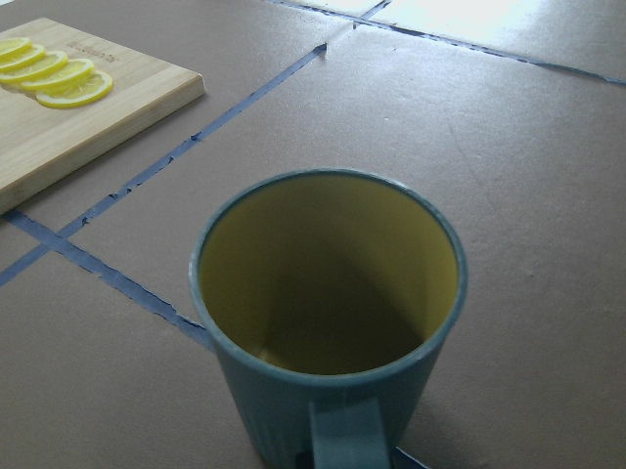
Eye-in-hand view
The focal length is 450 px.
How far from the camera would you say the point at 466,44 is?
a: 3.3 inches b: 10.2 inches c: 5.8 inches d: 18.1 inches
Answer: d
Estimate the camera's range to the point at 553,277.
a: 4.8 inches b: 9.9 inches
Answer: b
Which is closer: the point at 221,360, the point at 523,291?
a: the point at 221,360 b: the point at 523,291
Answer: a
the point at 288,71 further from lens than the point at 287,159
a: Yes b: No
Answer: a
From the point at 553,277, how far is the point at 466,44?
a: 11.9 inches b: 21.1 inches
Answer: a
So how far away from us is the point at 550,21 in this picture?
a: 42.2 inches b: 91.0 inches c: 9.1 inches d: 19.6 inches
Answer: d
